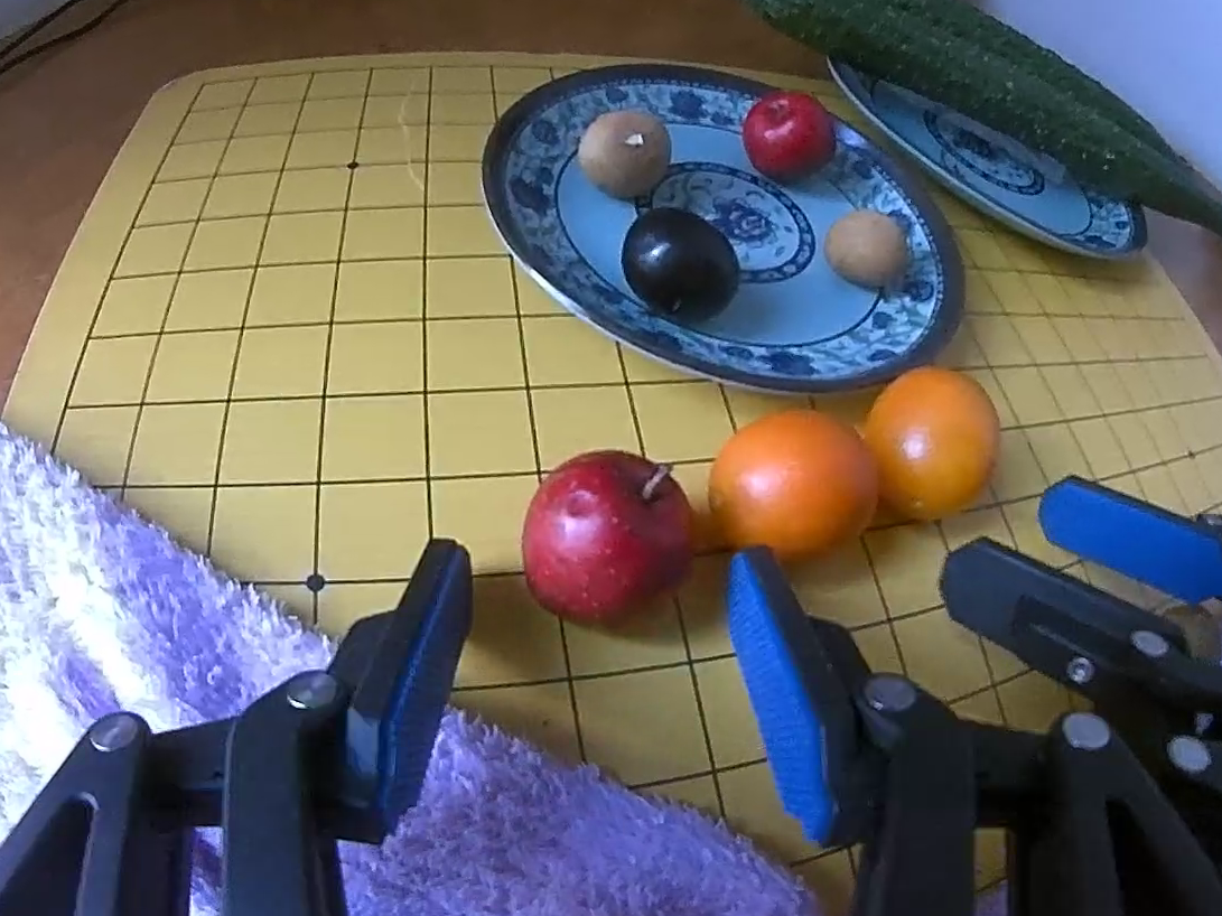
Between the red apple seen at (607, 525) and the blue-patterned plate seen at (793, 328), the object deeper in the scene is the blue-patterned plate.
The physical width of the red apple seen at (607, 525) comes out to 29 millimetres.
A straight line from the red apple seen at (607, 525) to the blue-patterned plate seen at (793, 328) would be 92 millimetres long.
